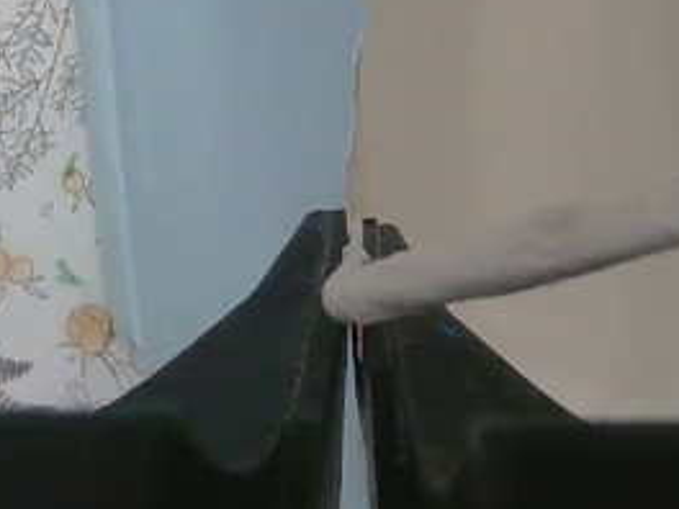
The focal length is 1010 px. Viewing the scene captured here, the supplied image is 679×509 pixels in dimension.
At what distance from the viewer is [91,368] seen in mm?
406

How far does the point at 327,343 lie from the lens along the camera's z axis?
0.098 m

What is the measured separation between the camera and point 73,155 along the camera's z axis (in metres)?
0.395

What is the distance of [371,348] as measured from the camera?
99 millimetres

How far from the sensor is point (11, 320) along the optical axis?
396mm

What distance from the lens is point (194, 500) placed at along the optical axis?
0.038 m

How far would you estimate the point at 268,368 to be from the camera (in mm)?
90

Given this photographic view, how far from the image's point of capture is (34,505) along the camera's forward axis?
33 mm

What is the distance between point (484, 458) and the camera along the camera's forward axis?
0.034m
